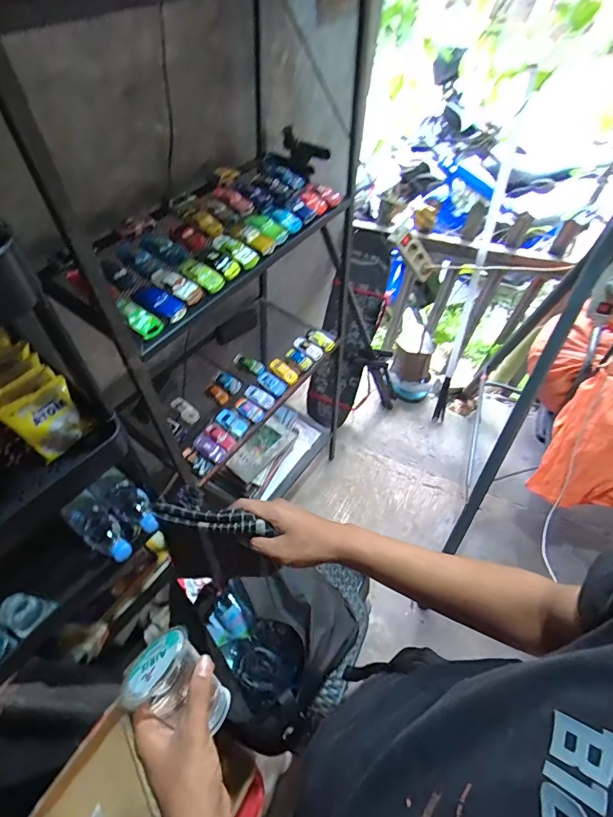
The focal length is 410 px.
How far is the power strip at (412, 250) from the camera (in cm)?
118.1
